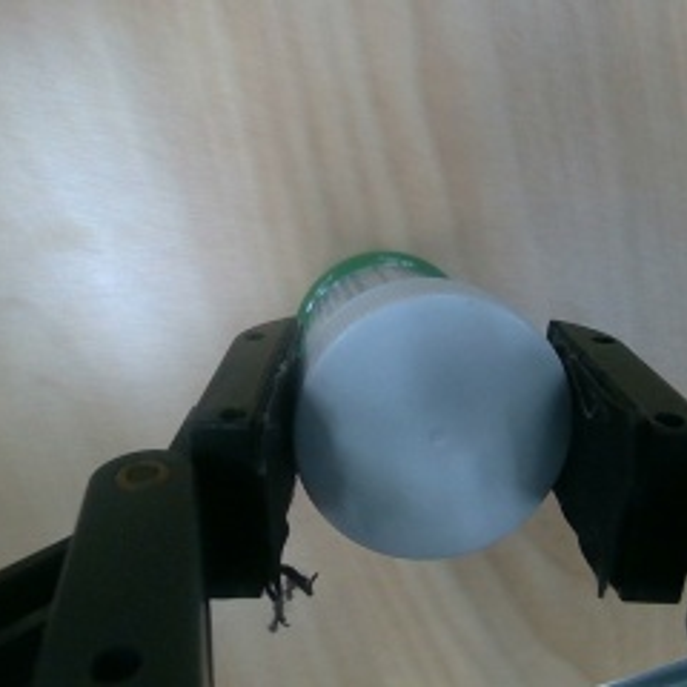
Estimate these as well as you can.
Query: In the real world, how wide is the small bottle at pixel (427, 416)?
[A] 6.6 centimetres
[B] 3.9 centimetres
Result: B
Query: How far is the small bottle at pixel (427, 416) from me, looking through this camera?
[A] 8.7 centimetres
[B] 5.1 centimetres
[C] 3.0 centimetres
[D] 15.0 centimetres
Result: A
